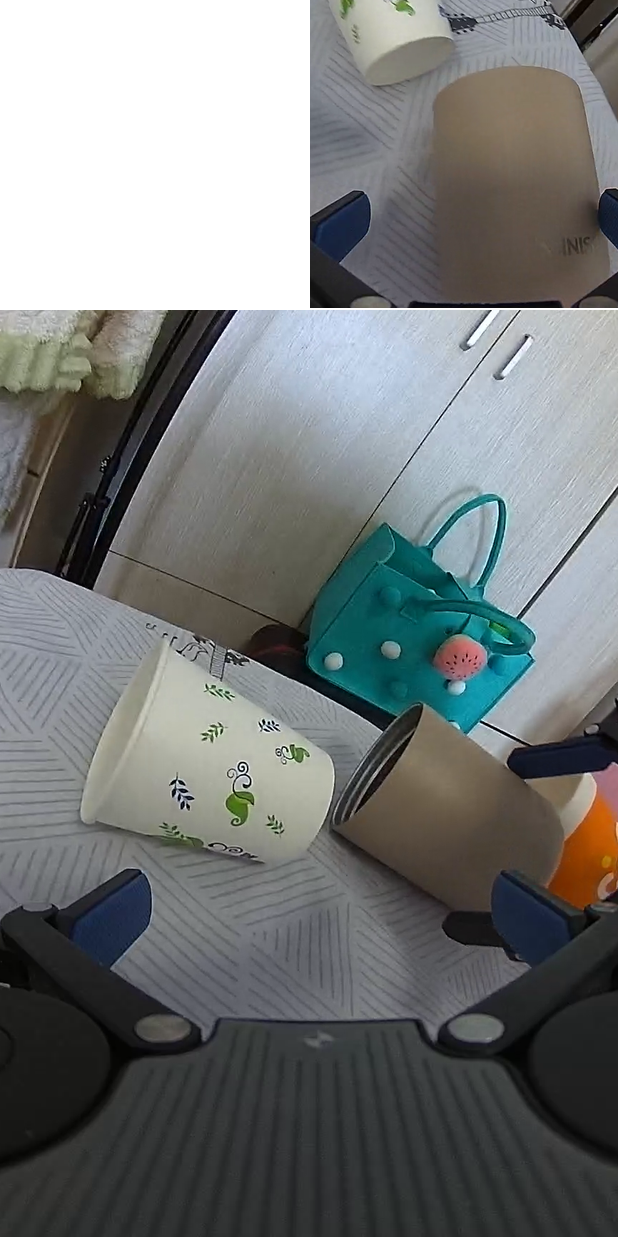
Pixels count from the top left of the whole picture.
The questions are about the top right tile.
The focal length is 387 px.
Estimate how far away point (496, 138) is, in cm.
13.9
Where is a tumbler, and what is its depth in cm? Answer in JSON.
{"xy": [513, 162], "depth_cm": 13.3}
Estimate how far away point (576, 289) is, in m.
0.119
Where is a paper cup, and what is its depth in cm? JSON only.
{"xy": [385, 1], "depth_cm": 17.9}
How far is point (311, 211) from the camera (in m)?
0.172
